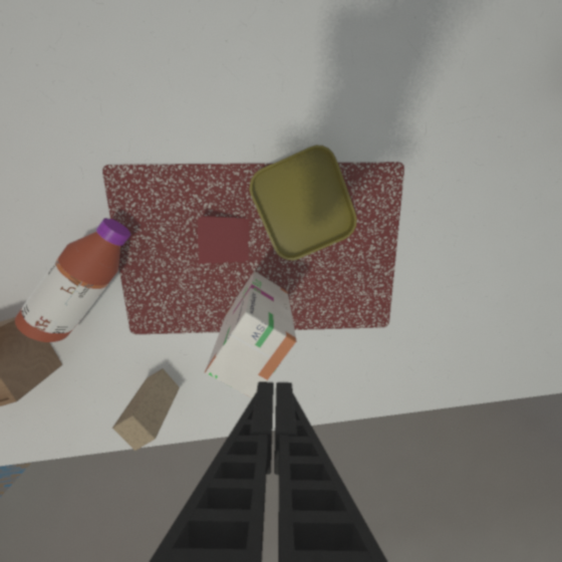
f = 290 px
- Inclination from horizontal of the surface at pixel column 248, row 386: 0 degrees
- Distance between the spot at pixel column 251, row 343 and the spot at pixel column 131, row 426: 19 cm
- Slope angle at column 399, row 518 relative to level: 90 degrees
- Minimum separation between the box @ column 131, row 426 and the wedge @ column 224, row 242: 17 cm
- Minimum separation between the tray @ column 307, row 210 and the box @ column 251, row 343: 4 cm
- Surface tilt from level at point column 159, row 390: 90 degrees
